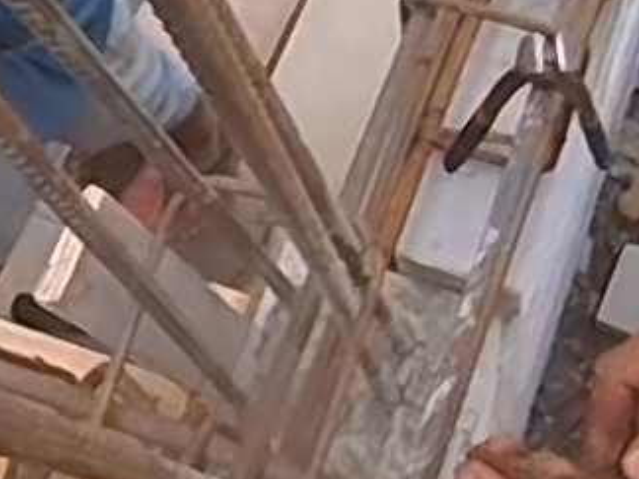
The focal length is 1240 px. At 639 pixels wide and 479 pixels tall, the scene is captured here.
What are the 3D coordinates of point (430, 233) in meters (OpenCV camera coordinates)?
(0.082, -0.004, 0.903)

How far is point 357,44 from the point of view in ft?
8.932

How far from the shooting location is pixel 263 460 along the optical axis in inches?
25.30

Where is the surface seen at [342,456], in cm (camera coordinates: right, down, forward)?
(1.8, 15.4, 91.2)

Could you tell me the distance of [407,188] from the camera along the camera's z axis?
0.869 m

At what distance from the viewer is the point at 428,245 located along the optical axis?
90.2cm

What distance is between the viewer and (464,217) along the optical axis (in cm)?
90.5

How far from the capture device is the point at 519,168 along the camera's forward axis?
0.655 m

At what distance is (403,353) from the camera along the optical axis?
34.45 inches

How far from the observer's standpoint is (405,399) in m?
0.890

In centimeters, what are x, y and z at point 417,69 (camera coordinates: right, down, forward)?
(6.0, -10.5, 76.0)

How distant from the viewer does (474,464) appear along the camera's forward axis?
0.468m
